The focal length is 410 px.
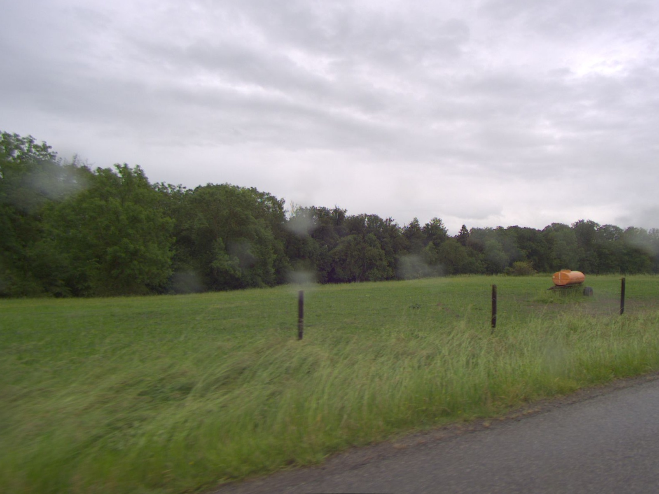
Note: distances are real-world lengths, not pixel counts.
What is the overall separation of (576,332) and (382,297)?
1207 cm

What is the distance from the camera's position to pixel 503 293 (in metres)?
23.5

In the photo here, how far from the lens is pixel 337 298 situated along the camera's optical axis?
1955 cm

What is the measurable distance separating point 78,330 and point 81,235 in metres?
28.6

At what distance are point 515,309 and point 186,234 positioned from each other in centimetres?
7404

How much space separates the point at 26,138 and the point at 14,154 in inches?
147

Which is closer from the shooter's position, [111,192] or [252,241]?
[111,192]

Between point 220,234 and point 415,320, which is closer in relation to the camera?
point 415,320

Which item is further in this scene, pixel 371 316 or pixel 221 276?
pixel 221 276

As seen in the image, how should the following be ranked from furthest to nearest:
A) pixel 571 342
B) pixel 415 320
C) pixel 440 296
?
pixel 440 296 → pixel 415 320 → pixel 571 342

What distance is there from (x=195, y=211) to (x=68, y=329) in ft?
227

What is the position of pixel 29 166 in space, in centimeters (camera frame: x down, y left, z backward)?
(-845, 3267, -4609)

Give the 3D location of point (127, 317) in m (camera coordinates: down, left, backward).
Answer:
(2.31, 6.89, -14.23)

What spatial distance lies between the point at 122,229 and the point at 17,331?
90.5 feet

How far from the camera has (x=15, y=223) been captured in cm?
4774

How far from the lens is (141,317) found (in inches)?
551

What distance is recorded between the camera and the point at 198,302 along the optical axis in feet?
66.6

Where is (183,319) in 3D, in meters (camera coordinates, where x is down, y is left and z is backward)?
(2.24, 4.68, -13.38)

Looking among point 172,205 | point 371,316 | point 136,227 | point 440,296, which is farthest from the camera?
point 172,205

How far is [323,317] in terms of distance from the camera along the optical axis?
1317cm

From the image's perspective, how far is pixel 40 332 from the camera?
1090 centimetres

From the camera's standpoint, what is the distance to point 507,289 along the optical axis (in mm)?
25501

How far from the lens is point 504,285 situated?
27816 mm
